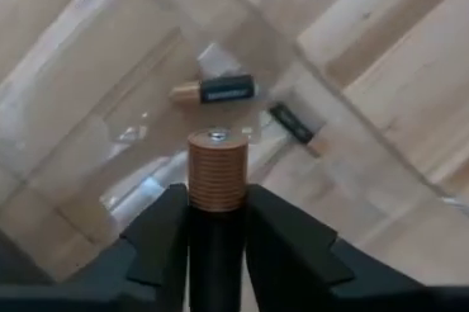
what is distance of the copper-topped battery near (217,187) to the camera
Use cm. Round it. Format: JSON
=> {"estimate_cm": 9}
